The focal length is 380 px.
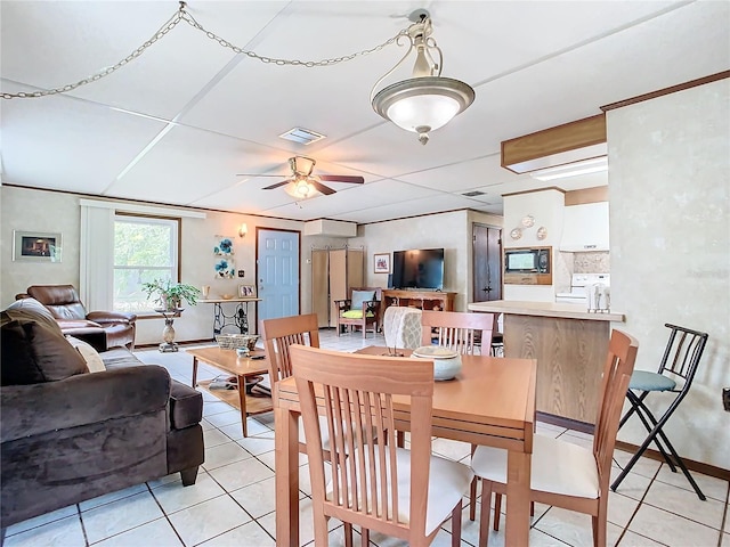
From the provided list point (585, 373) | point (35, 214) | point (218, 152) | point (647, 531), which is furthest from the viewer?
point (35, 214)

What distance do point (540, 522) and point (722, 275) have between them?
69.2 inches

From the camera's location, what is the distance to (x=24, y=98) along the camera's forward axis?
2.58 m

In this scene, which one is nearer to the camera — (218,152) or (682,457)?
(682,457)

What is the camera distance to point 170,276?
6.44 m

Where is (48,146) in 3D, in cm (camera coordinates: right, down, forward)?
(-295, -119, 354)

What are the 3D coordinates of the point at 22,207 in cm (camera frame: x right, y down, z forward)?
(-466, -89, 517)

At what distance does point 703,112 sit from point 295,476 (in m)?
3.00

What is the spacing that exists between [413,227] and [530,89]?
17.3 feet

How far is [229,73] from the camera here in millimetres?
2262

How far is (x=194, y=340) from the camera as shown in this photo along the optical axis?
21.7 feet

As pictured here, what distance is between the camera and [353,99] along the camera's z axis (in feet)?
8.50

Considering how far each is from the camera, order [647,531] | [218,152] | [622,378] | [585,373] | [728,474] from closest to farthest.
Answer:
[622,378] < [647,531] < [728,474] < [585,373] < [218,152]

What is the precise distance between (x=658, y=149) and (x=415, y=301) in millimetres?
5187

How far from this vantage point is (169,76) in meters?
2.30

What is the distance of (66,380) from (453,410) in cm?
171

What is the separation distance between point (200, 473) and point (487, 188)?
15.3ft

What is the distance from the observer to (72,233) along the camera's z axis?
5516mm

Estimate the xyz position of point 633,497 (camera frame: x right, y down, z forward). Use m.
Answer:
(1.42, 1.19, 2.01)

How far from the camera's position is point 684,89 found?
7.66 ft

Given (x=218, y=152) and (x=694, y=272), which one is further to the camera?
(x=218, y=152)

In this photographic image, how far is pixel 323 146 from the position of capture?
3.52 m

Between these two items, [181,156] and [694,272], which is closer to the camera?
[694,272]
